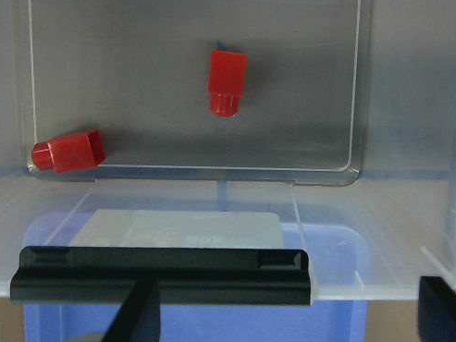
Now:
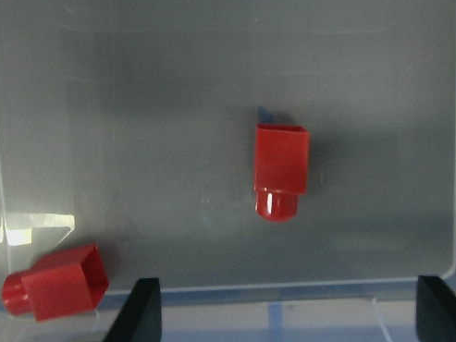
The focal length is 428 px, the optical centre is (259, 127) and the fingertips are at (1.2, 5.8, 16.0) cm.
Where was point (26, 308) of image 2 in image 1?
[49, 165]
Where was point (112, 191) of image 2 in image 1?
[111, 94]
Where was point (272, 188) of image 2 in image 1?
[220, 91]
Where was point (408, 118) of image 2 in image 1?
[321, 55]
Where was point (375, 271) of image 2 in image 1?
[294, 163]
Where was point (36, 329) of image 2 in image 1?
[53, 185]
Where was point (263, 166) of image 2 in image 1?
[214, 76]
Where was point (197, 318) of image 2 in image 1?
[166, 186]
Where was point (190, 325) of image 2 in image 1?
[161, 190]
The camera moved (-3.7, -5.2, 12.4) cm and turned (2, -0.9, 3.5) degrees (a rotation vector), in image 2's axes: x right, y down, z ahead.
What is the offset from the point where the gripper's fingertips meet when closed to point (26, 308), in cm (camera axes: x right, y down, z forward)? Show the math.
In image 1: (49, 165)
Lens distortion: small
Corrected for the turn = (49, 165) rotated by (-2, 0.9, -3.5) degrees = (60, 192)
Disparity in y = 192 - 308 = -116 px
Pixels from centre = 192 - 127 = 65 px
Depth = (focal length · move down - pixels from centre · move ahead) / disparity = (428 · (-5.2) - 65 · 12.4) / (-116) = (-2225.6 - 806) / (-116) = -3031.6 / (-116) = 26.1 cm
Right of the camera = (x - centre x) · depth / focal length = (26 - 259) · 26.1 / 428 = -14.2 cm
Down from the camera = (y - centre y) · depth / focal length = (308 - 127) · 26.1 / 428 = 11.0 cm
Offset = (right, down, depth) - fingertips = (-14.2, 11.0, 26.1) - (1.2, 5.8, 16.0) = (-15.4, 5.2, 10.1) cm
Would the fingertips close on that exact spot? no
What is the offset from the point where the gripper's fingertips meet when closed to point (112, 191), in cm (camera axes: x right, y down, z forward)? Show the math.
In image 1: (111, 94)
Lens distortion: small
Corrected for the turn = (111, 94) rotated by (-2, 0.9, -3.5) degrees = (117, 118)
Disparity in y = 118 - 191 = -73 px
Pixels from centre = 118 - 127 = -9 px
Depth = (focal length · move down - pixels from centre · move ahead) / disparity = (428 · (-5.2) - (-9) · 12.4) / (-73) = (-2225.6 - (-111.6)) / (-73) = -2114 / (-73) = 29.0 cm
Right of the camera = (x - centre x) · depth / focal length = (112 - 259) · 29.0 / 428 = -10.0 cm
Down from the camera = (y - centre y) · depth / focal length = (191 - 127) · 29.0 / 428 = 4.3 cm
Offset = (right, down, depth) - fingertips = (-10.0, 4.3, 29.0) - (1.2, 5.8, 16.0) = (-11.2, -1.5, 13.0) cm
Would the fingertips close on that exact spot? no
